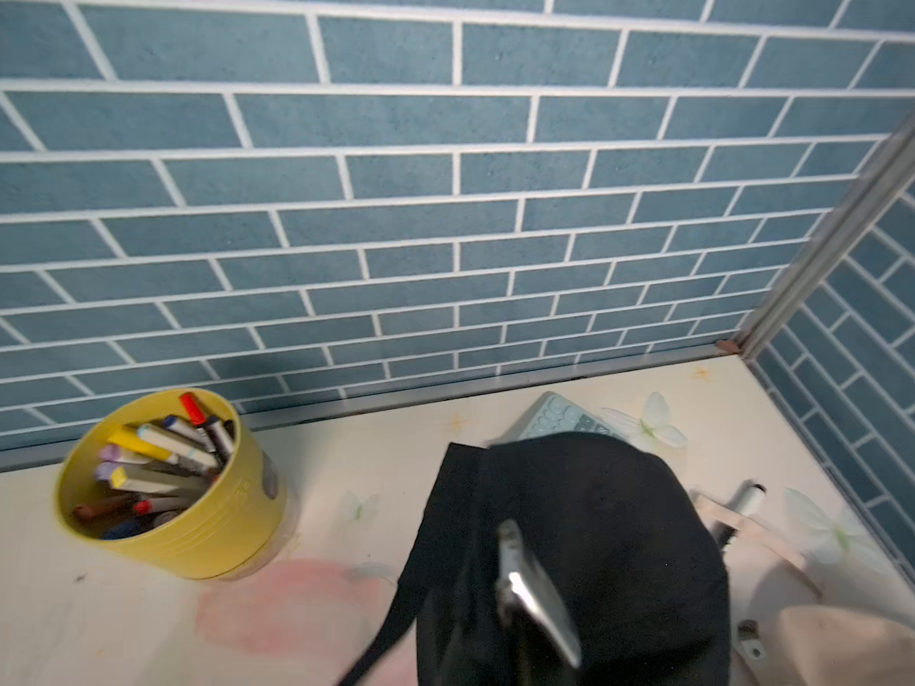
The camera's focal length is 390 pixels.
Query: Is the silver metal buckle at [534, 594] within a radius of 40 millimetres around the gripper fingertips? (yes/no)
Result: Yes.
